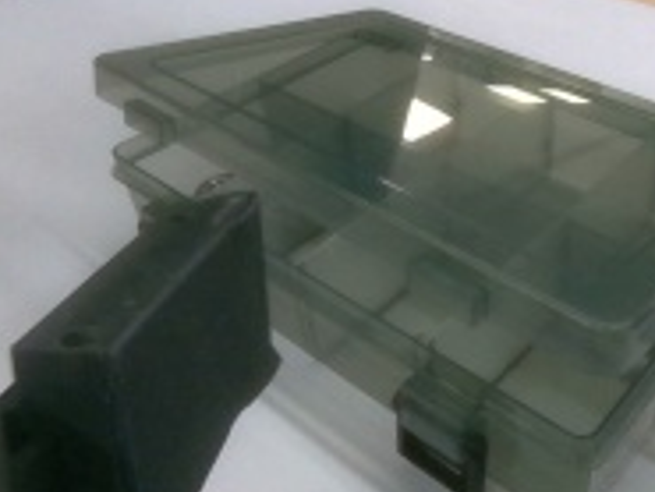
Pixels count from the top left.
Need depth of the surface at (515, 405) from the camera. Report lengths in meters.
0.175 meters.
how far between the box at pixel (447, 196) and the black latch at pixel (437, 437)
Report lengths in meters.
0.091 meters.
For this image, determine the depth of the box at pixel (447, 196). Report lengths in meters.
0.255 meters.
